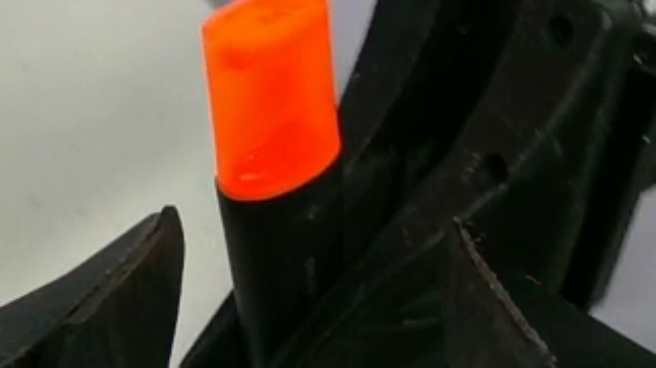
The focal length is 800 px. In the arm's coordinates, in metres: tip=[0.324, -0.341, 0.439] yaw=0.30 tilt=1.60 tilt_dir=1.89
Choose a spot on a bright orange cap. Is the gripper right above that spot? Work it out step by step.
Bright orange cap: at (268, 54)
Spot straight below the gripper: (275, 269)
Gap right in the picture ≈ -0.023 m
Gap up in the picture ≈ 0.012 m
Picture right, in the arm's axes = (cos(yaw), sin(yaw)) = (cos(0.30), sin(0.30)) = (0.955, 0.296)
Picture up, in the arm's axes = (-sin(yaw), cos(yaw)) = (-0.296, 0.955)
Move = gap right * picture right + gap up * picture up = -0.023 * (0.955, 0.296) + 0.012 * (-0.296, 0.955) = (-0.026, 0.005) m
Target = tip + move = (0.324, -0.341) + (-0.026, 0.005) = (0.298, -0.336) m
Distance to move = sqrt((-0.026)^2 + 0.005^2) = 0.026 m
Lined up (within 0.02 m)? 0.026 >= 0.02, so no
